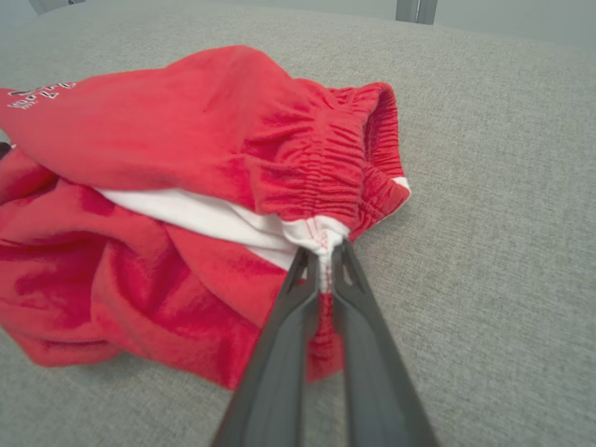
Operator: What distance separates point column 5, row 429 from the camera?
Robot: 4.7in
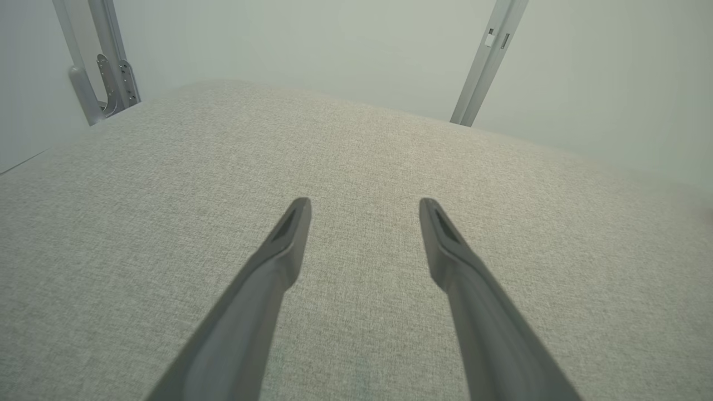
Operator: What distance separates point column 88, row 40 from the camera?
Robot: 24.1in
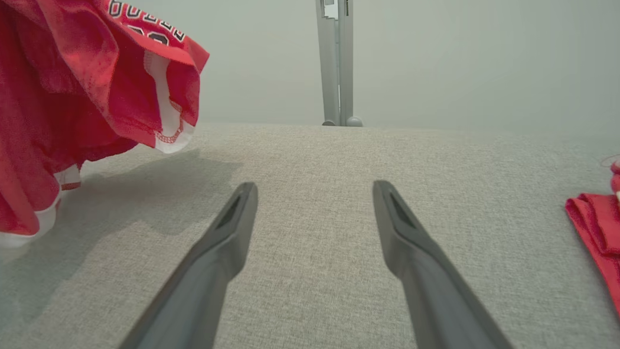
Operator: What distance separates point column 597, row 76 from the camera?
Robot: 19.0in
